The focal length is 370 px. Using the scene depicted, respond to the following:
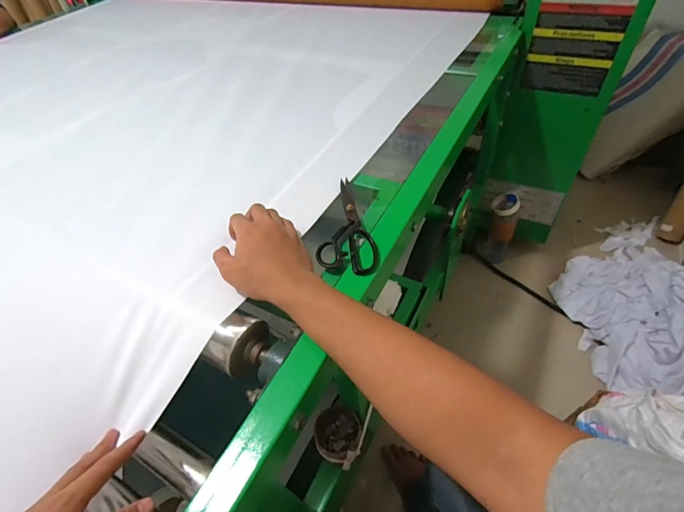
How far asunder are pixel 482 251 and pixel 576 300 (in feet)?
1.22

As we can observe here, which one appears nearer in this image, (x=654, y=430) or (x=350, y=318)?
(x=350, y=318)

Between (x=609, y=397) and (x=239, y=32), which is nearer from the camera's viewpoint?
(x=609, y=397)

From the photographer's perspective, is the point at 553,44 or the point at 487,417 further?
the point at 553,44

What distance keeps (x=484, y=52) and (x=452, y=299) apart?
2.719 ft

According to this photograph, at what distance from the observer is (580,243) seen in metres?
1.47

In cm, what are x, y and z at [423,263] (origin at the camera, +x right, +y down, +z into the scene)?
(25.1, 2.4, 114.1)

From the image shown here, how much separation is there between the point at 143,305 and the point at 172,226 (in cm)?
13.8

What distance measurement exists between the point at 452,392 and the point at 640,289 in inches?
46.63

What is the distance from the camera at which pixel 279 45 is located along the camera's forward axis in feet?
3.37

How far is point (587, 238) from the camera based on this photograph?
1482 mm

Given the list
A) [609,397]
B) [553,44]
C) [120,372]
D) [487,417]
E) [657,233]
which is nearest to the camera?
[487,417]

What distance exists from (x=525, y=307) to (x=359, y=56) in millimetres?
1012

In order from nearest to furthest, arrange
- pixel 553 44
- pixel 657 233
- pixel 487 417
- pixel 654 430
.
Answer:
1. pixel 487 417
2. pixel 654 430
3. pixel 553 44
4. pixel 657 233

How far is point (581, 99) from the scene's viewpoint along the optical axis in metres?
1.04

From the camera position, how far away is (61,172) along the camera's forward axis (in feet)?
2.40

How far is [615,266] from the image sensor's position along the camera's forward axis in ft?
4.65

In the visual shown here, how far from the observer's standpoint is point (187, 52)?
3.702 feet

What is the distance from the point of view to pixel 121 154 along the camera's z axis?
0.76 metres

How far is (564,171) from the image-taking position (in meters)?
1.20

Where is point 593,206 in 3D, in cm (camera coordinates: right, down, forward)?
(108.4, -21.5, 158.7)

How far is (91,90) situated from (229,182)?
0.76 m

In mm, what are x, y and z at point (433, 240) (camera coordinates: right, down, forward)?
(267, -46, 1075)
